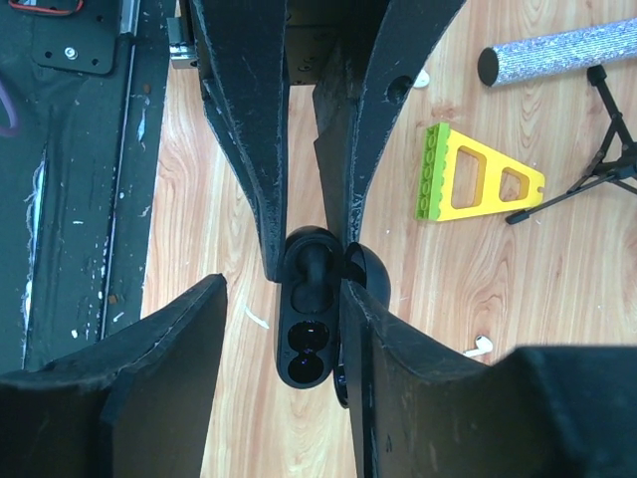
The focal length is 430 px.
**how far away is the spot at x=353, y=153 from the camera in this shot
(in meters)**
0.137 meters

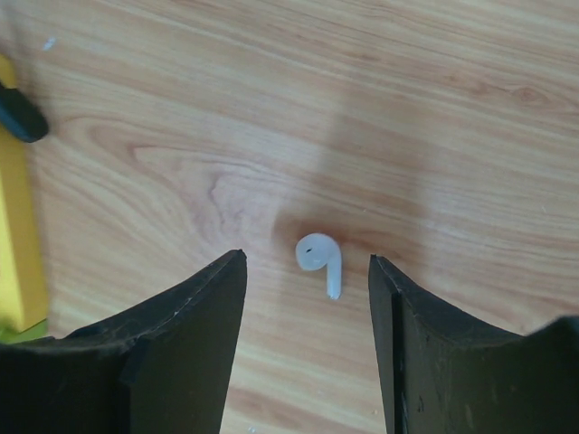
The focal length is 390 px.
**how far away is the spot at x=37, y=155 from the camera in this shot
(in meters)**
0.191 meters

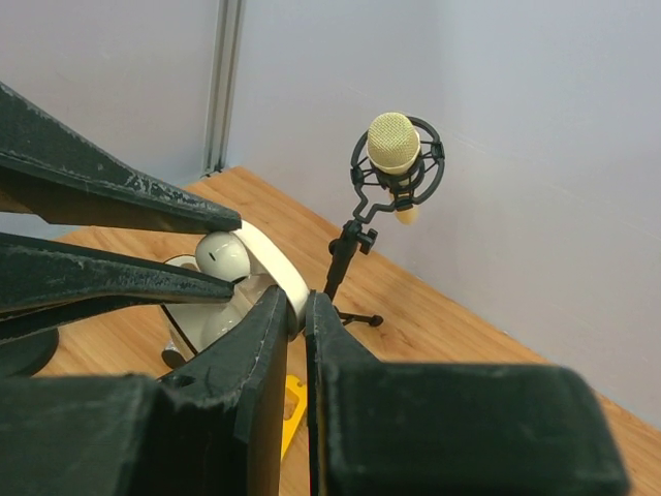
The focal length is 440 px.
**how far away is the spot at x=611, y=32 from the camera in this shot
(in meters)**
0.473 meters

